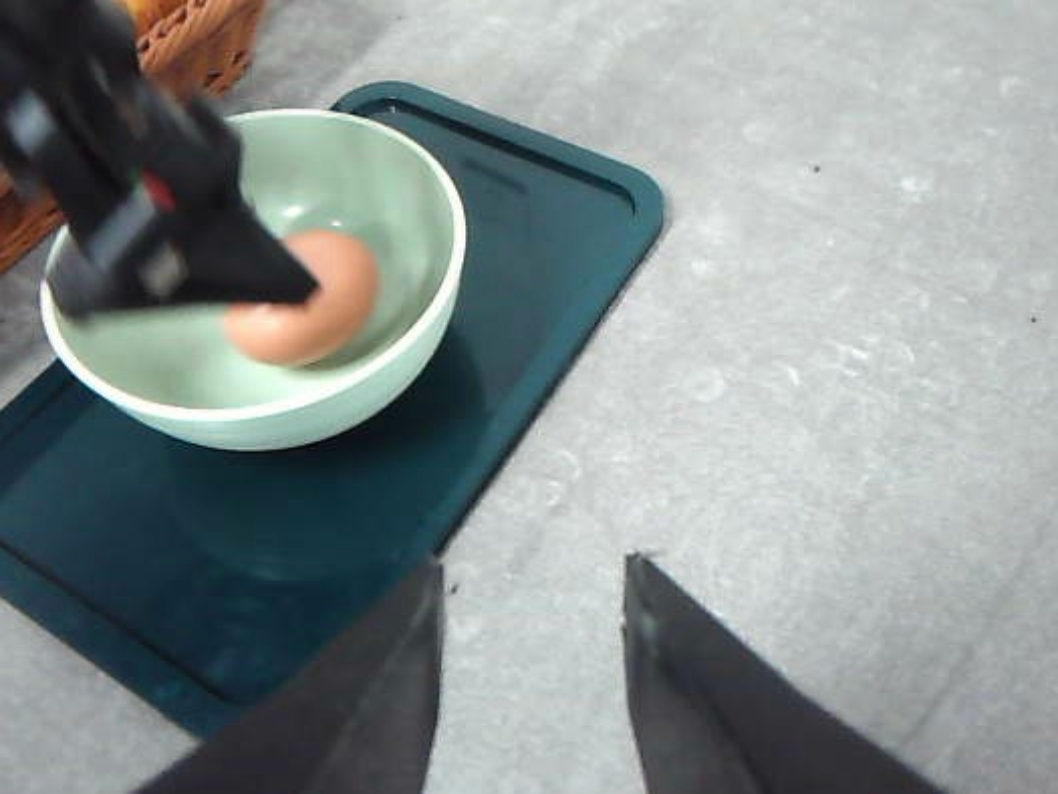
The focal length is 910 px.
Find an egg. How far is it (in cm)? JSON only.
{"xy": [305, 331], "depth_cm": 30.1}
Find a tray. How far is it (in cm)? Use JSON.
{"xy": [198, 571], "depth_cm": 29.3}
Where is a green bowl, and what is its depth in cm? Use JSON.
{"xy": [319, 168], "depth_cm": 33.3}
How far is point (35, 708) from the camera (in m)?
0.273
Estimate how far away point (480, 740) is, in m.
0.266
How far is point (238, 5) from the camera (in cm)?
38.6
